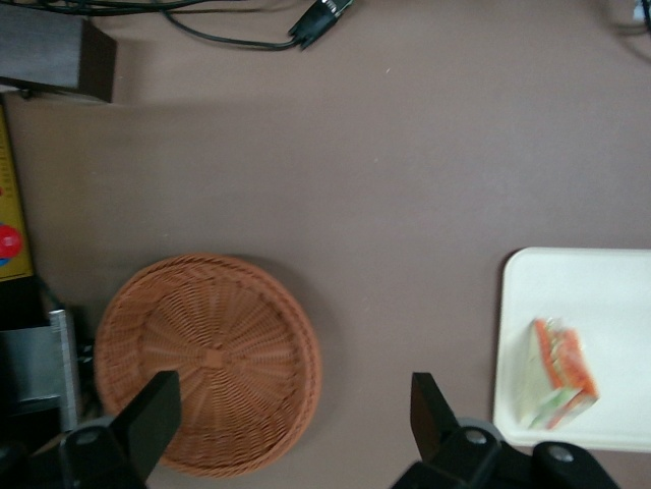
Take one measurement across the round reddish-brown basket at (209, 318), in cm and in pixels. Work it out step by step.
Real size ≈ 28.9 cm
Opposite edges: (126, 284), (295, 441)
Size in the image = √((295 - 126)² + (441 - 284)²) = 231 px
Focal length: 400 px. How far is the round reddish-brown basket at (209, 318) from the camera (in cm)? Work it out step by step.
Distance = focal length · real size / size in the image = 400 · 28.9 / 231 = 50.0 cm
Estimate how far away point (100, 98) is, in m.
0.501
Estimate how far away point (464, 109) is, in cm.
49.7
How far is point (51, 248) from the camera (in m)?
0.548
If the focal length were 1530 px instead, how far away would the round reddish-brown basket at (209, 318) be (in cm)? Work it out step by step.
Distance = focal length · real size / size in the image = 1530 · 28.9 / 231 = 191.4 cm
